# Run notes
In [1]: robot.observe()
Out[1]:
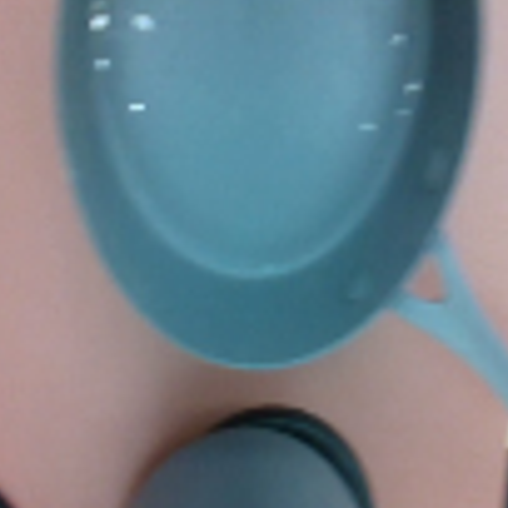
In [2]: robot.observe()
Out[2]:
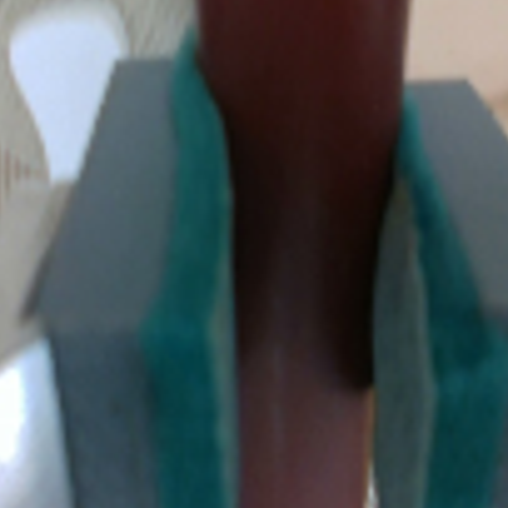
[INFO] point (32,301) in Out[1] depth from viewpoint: 25.1 centimetres
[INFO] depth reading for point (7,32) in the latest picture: 15.6 centimetres
